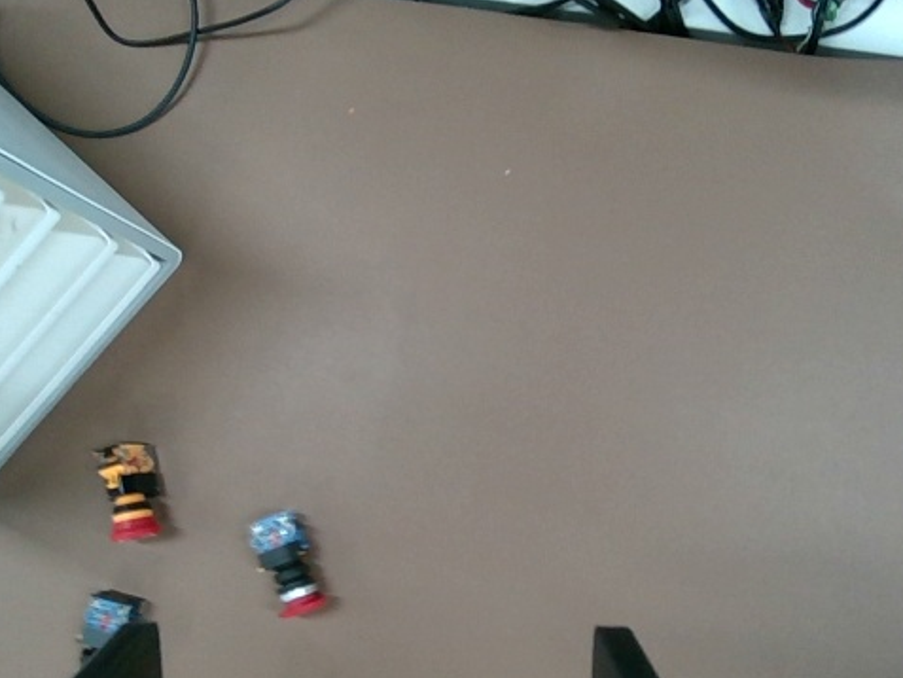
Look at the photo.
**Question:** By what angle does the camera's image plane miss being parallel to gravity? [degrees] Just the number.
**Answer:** 81

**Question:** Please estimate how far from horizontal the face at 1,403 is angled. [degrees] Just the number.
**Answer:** 89

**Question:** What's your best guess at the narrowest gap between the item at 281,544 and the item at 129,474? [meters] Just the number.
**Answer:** 0.08

